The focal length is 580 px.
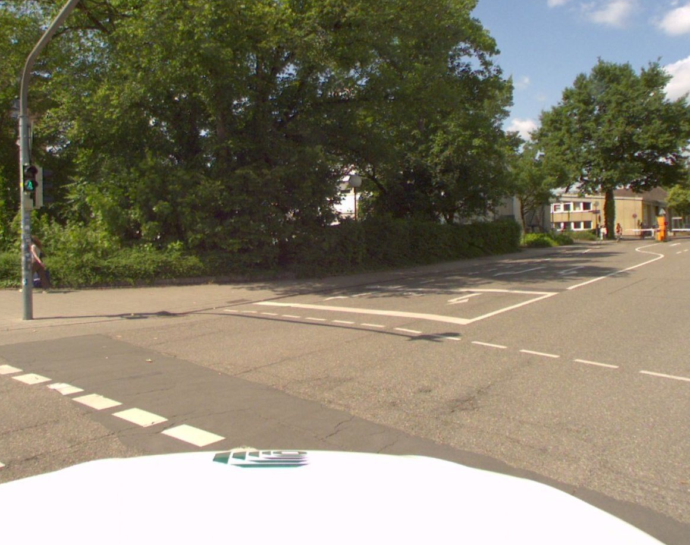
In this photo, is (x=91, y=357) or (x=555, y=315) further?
(x=555, y=315)

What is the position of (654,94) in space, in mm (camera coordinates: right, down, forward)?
(27664, -16293, 57294)

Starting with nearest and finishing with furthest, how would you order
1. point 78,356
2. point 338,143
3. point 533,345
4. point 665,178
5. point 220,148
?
point 78,356, point 533,345, point 220,148, point 338,143, point 665,178

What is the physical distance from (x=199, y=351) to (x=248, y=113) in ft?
46.0

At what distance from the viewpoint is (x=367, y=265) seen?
23.7 m

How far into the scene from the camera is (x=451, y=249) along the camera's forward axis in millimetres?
31704

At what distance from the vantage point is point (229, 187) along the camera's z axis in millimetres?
19703

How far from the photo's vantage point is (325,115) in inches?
1029

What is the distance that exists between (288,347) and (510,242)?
3219 cm

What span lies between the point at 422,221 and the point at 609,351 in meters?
21.0

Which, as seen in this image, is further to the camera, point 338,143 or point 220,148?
point 338,143

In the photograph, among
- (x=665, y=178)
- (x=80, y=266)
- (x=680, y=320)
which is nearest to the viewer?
(x=680, y=320)

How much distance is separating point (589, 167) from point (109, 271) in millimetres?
55282

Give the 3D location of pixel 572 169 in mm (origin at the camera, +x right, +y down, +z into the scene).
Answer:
(18145, -8453, 50619)

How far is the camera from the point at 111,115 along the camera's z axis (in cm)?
1701

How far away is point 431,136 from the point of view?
30354 mm

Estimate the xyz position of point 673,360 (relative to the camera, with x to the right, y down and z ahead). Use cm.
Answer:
(380, 100, 767)

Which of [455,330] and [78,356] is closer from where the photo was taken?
[78,356]

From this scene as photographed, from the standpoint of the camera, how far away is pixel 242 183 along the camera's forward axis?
18505 mm

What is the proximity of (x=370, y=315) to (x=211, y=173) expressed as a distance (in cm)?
1312

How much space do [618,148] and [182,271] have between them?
195ft

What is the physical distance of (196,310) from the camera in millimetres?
12819

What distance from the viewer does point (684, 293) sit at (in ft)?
47.9
